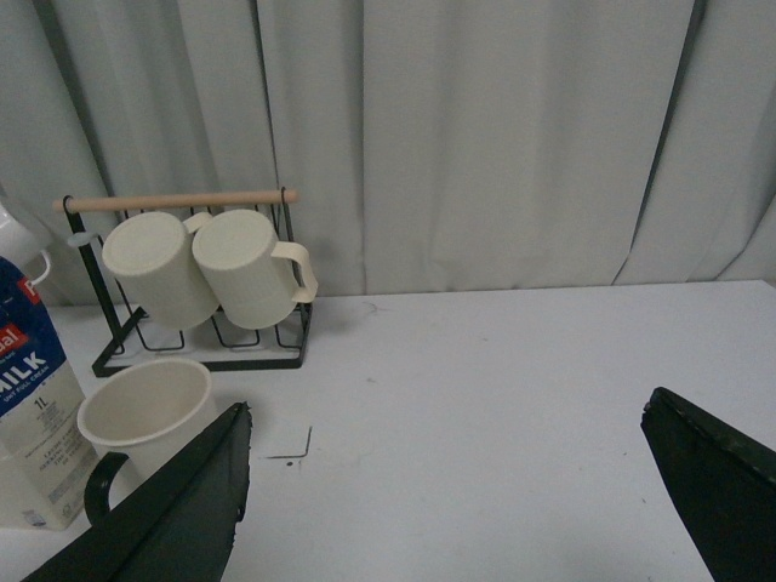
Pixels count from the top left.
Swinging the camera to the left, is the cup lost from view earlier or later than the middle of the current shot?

Later.

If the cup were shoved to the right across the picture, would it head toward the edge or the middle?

The middle.

